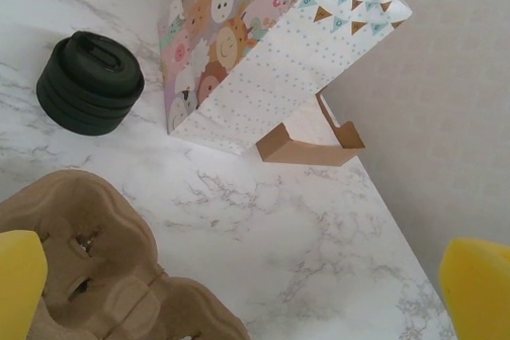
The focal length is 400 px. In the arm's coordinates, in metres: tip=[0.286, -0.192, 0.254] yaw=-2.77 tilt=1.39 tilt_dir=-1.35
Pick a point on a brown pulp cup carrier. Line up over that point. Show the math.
Brown pulp cup carrier: pixel (147, 323)
Spot straight below the gripper: below the picture
Error right in the picture ~ 0.065 m
Error up in the picture ~ 0.055 m
Picture right, in the arm's axes = (cos(yaw), sin(yaw)) = (cos(-2.77), sin(-2.77)) = (-0.932, -0.363)
Picture up, in the arm's axes = (-sin(yaw), cos(yaw)) = (0.363, -0.932)
Move = error right * picture right + error up * picture up = 0.065 * (-0.932, -0.363) + 0.055 * (0.363, -0.932) = (-0.041, -0.075) m
New position = tip + move = (0.286, -0.192) + (-0.041, -0.075) = (0.245, -0.267) m
Length of the move = sqrt((-0.041)**2 + (-0.075)**2) = 0.085 m
Lined up before moving (within 0.02 m)? 0.085 >= 0.02, so no
